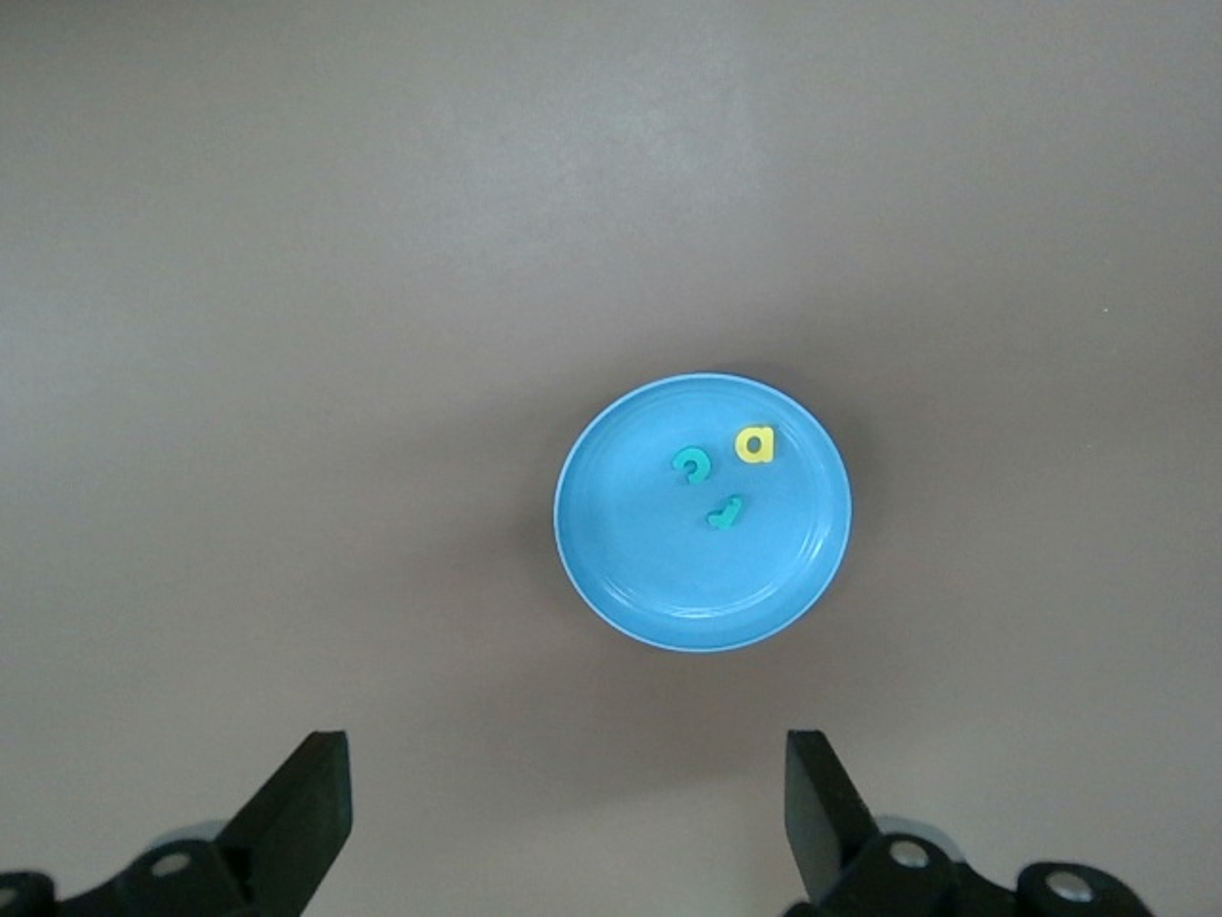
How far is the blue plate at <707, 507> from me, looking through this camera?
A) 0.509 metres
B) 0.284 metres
A
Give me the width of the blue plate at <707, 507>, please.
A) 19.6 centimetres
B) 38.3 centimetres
A
